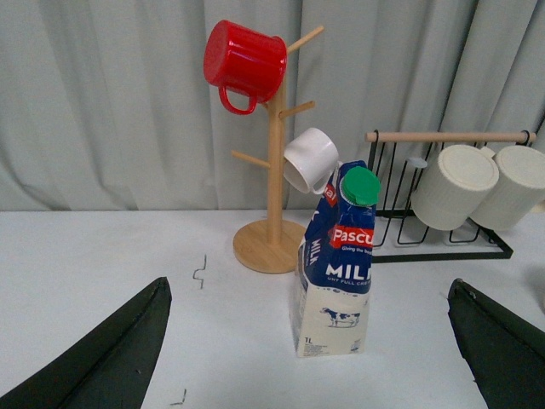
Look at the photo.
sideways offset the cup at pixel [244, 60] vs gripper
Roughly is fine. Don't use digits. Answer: Four centimetres left
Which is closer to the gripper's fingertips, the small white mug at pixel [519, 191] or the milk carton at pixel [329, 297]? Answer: The milk carton
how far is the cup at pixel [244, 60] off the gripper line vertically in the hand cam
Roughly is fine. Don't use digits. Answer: Three centimetres up
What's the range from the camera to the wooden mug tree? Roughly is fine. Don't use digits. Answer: Fifty-two centimetres
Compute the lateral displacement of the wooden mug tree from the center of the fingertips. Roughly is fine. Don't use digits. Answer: Two centimetres left
